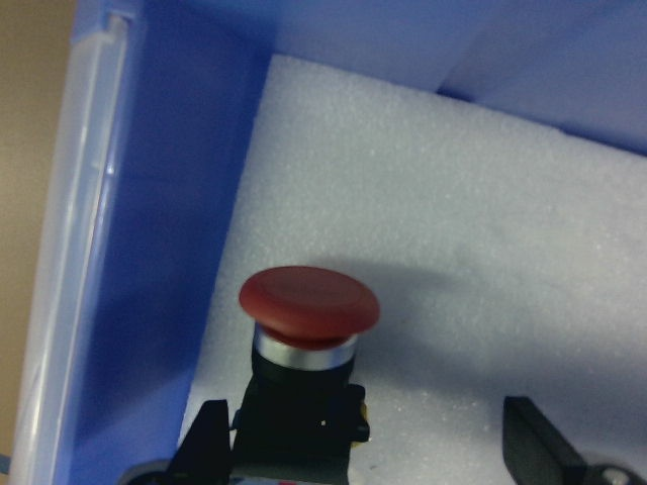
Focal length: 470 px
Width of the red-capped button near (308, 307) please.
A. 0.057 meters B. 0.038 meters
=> B
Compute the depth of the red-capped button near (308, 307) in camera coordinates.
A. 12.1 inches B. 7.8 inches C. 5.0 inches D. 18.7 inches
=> C
